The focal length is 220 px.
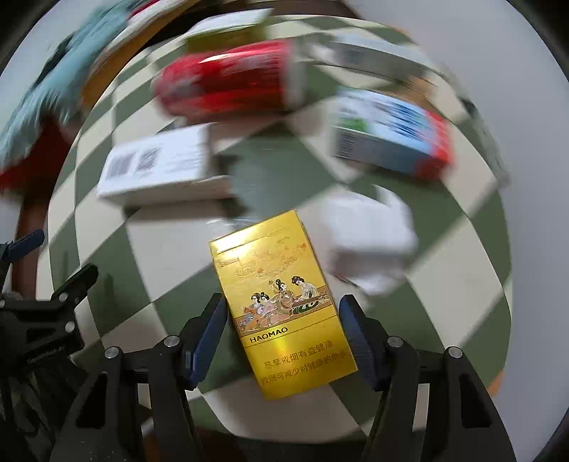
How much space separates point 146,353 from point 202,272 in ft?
0.272

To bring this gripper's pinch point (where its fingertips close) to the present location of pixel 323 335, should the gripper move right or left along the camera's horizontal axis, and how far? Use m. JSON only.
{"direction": "right", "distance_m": 0.021}

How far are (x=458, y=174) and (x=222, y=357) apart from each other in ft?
0.809

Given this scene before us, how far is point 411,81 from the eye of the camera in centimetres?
16.6

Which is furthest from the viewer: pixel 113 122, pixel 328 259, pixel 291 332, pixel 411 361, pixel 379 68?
pixel 113 122

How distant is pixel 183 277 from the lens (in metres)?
0.146

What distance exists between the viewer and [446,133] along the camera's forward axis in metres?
0.122

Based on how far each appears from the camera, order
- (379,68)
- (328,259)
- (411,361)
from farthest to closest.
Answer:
(379,68) > (328,259) > (411,361)

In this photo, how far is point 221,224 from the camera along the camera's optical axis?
153 mm

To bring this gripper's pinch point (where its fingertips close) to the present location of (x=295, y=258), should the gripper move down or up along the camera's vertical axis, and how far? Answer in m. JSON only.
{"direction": "up", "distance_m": 0.027}

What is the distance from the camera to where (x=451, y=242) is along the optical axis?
0.135 metres

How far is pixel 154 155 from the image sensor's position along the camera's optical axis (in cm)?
13.3

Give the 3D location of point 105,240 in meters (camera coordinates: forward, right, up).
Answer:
(0.160, -0.169, 0.001)

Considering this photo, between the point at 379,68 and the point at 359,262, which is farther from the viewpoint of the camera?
the point at 379,68

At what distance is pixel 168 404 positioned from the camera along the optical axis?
4.2 centimetres

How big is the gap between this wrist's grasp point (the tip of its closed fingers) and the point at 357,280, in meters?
0.046

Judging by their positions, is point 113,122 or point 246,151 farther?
point 113,122

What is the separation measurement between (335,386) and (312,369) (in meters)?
0.033

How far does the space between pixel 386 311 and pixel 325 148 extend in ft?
0.424

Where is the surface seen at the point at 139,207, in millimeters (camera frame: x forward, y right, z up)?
(163, -126, 30)

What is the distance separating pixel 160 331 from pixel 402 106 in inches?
9.87

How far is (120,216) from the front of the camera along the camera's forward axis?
164mm

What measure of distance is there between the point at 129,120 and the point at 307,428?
14.68 inches

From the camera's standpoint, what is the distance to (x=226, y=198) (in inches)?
6.13

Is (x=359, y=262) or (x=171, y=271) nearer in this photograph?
(x=359, y=262)

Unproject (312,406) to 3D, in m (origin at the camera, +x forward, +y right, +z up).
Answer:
(0.116, 0.020, -0.111)

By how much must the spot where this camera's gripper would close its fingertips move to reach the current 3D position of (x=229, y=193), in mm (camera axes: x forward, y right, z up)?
(19, -39, 70)
